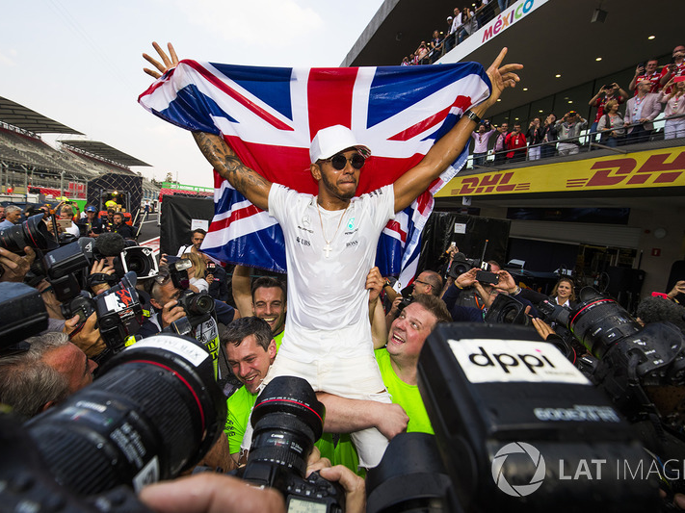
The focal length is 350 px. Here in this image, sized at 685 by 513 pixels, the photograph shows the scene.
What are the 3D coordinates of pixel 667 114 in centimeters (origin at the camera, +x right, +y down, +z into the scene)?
(587, -258, 630)

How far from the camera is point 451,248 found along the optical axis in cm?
538

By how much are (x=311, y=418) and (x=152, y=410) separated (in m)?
0.62

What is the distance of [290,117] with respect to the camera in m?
2.50

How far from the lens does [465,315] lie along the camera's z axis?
12.5 feet

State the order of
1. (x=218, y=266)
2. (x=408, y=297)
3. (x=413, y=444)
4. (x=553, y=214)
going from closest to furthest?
(x=413, y=444) < (x=408, y=297) < (x=218, y=266) < (x=553, y=214)

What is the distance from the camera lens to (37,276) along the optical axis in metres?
2.43

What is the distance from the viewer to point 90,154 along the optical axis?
45447mm

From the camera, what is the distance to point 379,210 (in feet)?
6.60

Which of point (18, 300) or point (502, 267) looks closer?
point (18, 300)

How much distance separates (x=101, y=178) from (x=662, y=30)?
19.4 m

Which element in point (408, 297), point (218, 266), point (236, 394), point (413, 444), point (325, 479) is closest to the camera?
point (413, 444)

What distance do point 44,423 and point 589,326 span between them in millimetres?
2096

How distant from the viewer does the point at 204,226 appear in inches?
336

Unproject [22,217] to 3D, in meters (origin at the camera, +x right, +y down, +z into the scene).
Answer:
(-4.63, -0.57, 4.97)

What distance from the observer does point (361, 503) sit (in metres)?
1.31

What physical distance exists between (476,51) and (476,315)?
421 inches

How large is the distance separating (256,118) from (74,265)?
4.79 ft

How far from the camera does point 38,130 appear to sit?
1312 inches

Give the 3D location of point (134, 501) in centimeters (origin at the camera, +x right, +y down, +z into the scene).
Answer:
(-25, 29, 41)

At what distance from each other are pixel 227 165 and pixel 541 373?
2.05m

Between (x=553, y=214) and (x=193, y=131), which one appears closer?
(x=193, y=131)
